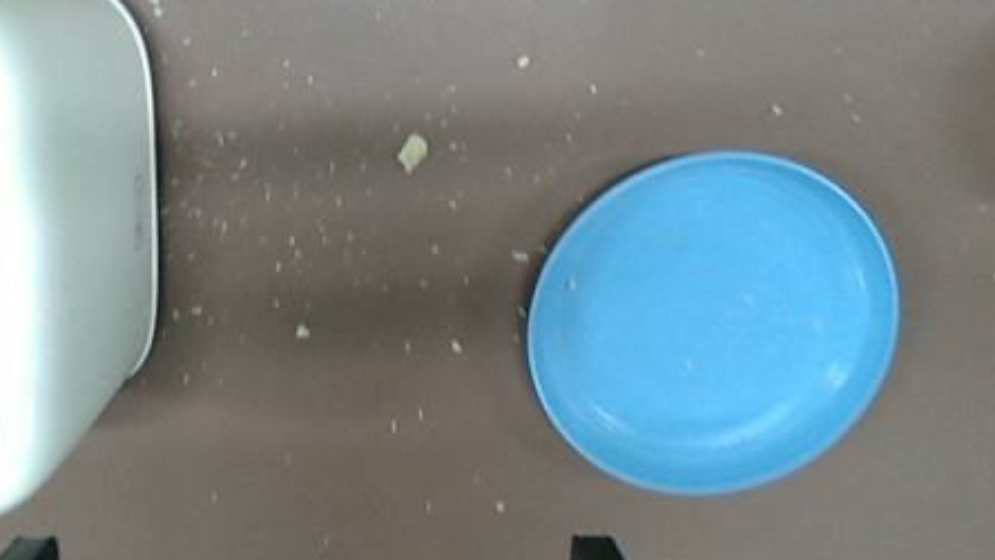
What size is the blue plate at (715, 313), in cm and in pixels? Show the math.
Actual size ≈ 19.8 cm
Edges: (529, 322), (897, 322)
Size in the image = 897 - 529 = 368 px
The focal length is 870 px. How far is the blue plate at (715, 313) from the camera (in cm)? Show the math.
Depth = focal length × actual size / size in the image = 870 × 19.8 / 368 = 46.8 cm
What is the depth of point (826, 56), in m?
0.445
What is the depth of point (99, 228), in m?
0.382
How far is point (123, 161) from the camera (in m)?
0.410
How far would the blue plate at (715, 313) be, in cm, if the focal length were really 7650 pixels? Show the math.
Depth = focal length × actual size / size in the image = 7650 × 19.8 / 368 = 411.6 cm
